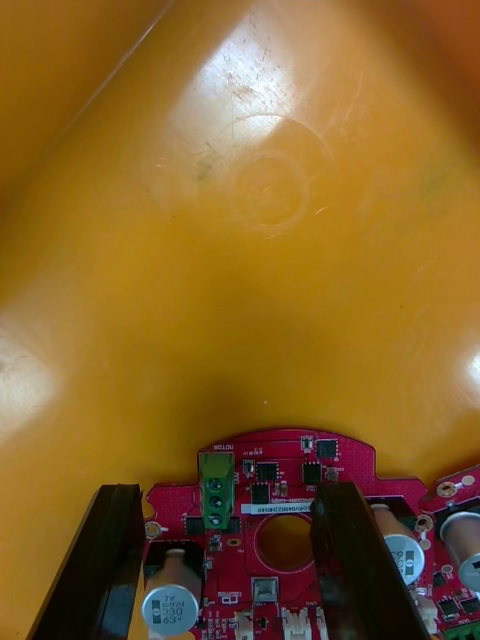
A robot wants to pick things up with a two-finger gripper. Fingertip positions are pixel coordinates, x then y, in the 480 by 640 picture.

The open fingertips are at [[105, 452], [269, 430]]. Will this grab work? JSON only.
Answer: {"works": false, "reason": "slips"}

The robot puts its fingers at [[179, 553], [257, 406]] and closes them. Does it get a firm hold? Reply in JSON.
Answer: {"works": false, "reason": "blocked"}

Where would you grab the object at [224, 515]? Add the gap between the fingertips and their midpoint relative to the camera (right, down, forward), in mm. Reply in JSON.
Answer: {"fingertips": [[167, 492], [271, 478]], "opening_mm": 31, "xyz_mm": [-3, 52, 117]}

